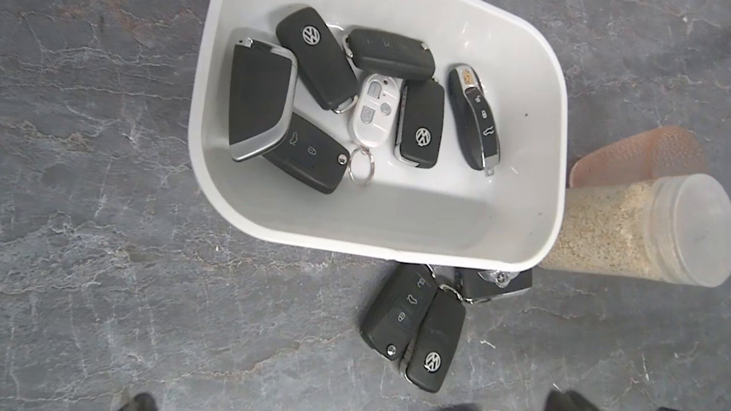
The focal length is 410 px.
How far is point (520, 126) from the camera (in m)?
0.324
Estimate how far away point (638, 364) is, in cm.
39.2
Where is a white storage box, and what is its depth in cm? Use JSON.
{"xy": [445, 215], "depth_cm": 32.2}
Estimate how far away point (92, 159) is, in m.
0.236
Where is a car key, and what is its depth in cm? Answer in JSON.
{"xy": [302, 32], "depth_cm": 27.4}
